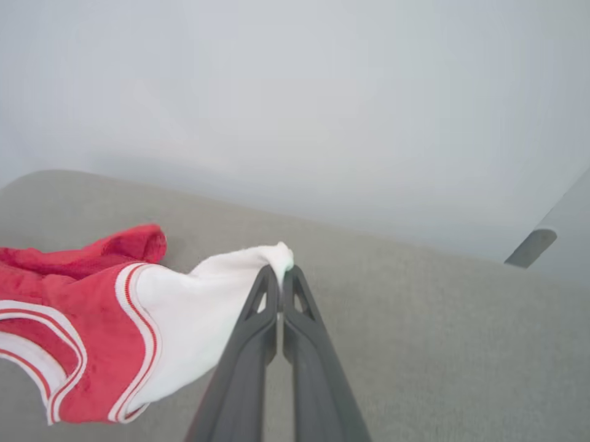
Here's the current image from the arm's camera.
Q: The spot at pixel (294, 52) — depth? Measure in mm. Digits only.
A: 421
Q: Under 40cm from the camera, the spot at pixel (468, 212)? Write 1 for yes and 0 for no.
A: 0
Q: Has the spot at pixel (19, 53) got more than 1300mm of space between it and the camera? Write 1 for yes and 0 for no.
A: 0
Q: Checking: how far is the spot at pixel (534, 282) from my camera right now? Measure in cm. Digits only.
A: 38
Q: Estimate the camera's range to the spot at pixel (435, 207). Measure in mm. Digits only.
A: 561
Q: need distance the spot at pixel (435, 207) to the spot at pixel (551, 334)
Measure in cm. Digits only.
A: 27
